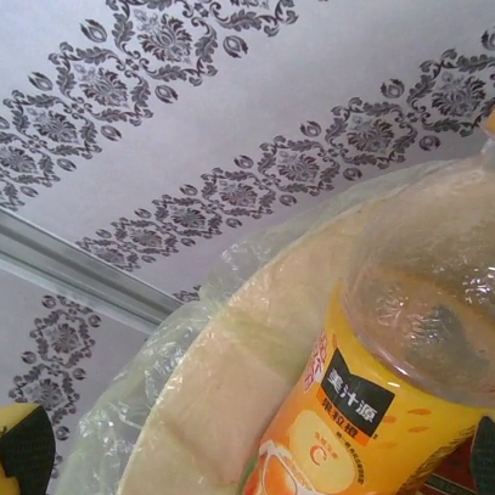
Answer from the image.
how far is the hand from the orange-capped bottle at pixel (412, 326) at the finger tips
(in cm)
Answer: The fingertips are 5.8 centimeters from the orange-capped bottle at pixel (412, 326).
